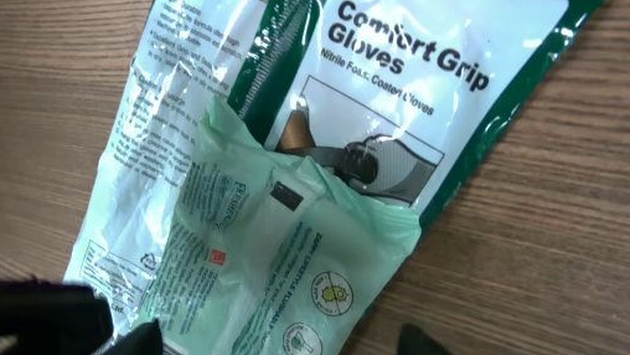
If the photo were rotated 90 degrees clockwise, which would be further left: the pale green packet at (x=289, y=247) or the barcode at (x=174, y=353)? the barcode
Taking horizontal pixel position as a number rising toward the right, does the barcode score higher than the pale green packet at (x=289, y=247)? no
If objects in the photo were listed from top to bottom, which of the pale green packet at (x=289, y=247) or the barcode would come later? the barcode
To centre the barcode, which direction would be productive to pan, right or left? left
